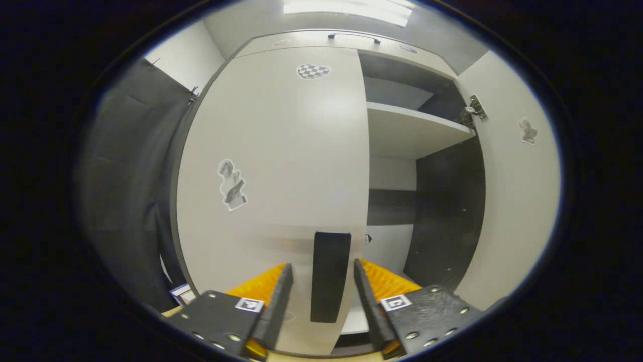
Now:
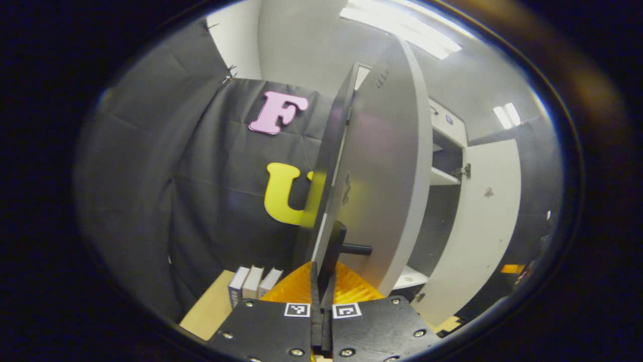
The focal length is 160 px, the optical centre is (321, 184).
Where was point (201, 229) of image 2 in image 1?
hidden
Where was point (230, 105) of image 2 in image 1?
hidden
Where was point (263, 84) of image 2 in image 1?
hidden
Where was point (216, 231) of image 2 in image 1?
hidden
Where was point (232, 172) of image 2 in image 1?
hidden
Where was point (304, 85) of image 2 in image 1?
hidden
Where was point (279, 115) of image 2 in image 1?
hidden
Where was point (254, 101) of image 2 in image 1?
hidden
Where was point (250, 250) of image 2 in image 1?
hidden
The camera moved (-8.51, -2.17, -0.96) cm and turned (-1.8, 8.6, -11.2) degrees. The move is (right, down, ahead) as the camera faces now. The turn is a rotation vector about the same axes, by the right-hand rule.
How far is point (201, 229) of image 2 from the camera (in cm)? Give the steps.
Match in image 1: hidden, so can't triangulate
Estimated depth ≈ 56.1 cm
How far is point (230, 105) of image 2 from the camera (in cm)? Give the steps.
Match in image 1: hidden, so can't triangulate
Estimated depth ≈ 63.5 cm
